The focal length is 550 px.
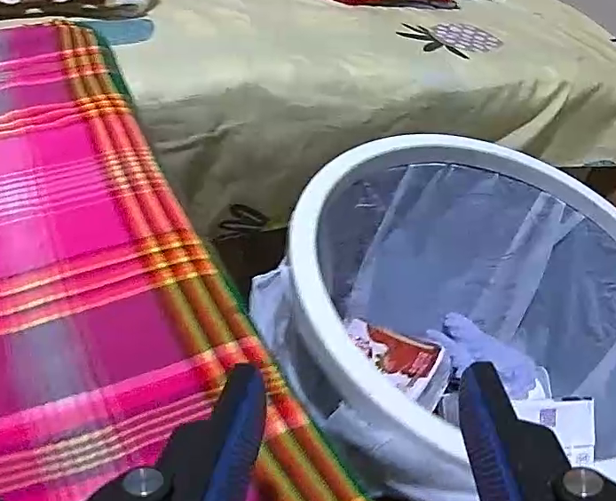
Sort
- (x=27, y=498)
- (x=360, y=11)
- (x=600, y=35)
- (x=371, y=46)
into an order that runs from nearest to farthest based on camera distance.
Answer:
(x=27, y=498), (x=371, y=46), (x=360, y=11), (x=600, y=35)

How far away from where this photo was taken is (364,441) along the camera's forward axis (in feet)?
0.654

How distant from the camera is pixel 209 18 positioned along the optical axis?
2.071 ft

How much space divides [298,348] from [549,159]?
0.719 metres

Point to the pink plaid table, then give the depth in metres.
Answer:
(30, 247), 0.224 metres

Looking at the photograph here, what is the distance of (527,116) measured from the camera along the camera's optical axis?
0.735m

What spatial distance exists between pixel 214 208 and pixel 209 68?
150 mm

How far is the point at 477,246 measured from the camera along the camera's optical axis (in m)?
0.378

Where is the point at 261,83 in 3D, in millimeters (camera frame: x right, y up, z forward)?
(-50, 170, 543)

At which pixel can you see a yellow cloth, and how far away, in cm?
(332, 51), 61.8 cm

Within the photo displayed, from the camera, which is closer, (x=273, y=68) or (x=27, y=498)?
(x=27, y=498)

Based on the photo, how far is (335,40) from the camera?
0.646 metres

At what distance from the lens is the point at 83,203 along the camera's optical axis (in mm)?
251

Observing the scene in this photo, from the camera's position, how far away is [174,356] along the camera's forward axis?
201 mm

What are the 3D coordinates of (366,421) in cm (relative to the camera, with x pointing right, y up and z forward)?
(2.1, -6.5, 20.1)

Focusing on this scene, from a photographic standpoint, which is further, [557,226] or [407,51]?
[407,51]

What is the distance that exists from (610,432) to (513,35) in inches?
28.74

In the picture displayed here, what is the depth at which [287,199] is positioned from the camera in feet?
2.051

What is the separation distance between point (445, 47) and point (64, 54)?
0.532 m
